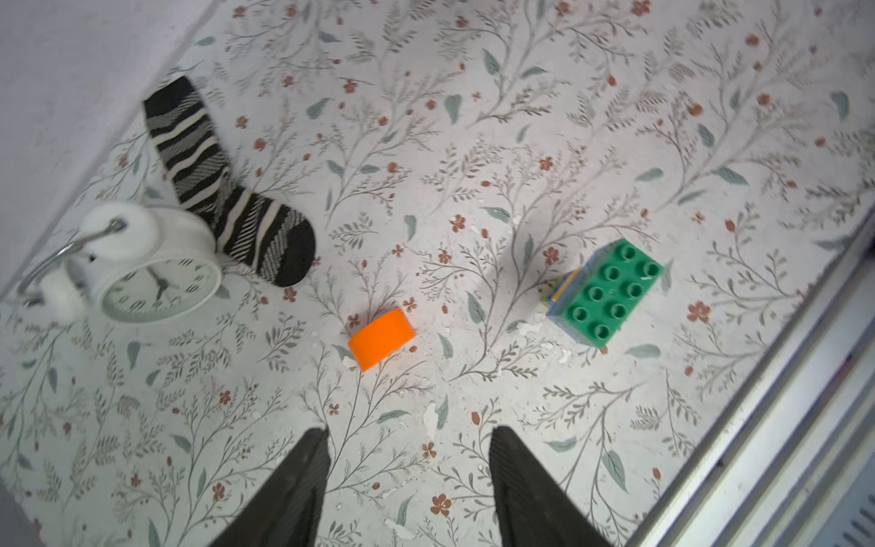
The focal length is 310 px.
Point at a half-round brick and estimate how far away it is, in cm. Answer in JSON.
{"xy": [382, 338], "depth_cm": 28.6}
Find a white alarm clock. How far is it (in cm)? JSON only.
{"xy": [162, 285], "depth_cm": 29.0}
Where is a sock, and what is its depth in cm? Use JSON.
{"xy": [223, 189], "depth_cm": 35.3}
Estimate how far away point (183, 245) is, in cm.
28.5
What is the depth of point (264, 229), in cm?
33.6
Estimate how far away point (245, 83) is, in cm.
37.6
